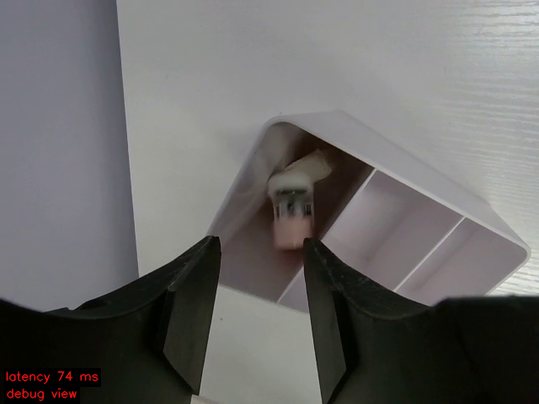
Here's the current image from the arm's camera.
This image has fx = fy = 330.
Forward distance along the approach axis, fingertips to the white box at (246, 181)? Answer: About 2.6 cm.
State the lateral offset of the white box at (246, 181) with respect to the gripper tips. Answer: Left by 0.6 cm.
